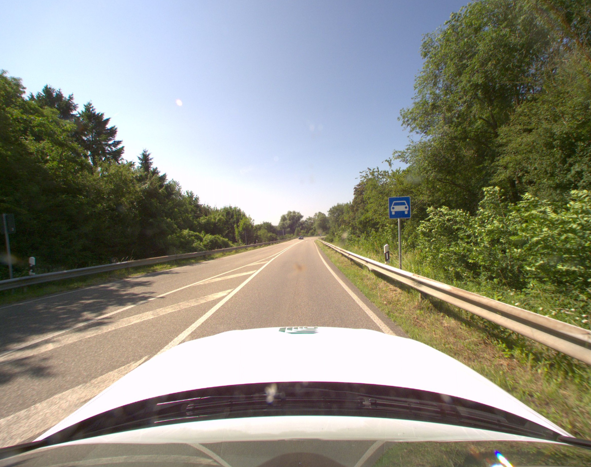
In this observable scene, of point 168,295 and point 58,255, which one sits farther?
point 58,255

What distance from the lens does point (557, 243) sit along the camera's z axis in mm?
4878

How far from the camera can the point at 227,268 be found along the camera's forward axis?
487 inches

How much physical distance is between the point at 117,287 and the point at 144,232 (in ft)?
50.3

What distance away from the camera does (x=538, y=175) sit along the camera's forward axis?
9.18 m

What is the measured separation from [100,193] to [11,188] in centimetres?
576

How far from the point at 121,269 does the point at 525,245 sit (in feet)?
48.3

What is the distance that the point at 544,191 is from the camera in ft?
30.6

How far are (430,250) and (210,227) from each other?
119 ft

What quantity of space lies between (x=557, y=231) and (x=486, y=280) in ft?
7.33

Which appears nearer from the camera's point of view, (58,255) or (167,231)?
(58,255)

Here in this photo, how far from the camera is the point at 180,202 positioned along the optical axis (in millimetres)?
47347

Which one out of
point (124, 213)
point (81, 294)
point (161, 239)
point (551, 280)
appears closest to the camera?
point (551, 280)

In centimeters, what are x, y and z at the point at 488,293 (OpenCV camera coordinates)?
(546, 169, 680)

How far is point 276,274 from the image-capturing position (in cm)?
999

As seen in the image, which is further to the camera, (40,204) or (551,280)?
(40,204)

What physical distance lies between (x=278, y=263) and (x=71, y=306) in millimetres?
9757

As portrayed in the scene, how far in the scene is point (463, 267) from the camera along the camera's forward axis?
823 cm

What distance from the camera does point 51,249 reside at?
1204 cm

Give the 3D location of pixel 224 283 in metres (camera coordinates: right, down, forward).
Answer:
(-2.42, 1.68, 8.12)

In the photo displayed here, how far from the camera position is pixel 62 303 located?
19.7 ft

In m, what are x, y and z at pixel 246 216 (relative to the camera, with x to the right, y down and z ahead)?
(-9.89, -3.39, 48.53)

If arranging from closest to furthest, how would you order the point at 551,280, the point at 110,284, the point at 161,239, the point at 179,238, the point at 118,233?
the point at 551,280 → the point at 110,284 → the point at 118,233 → the point at 161,239 → the point at 179,238
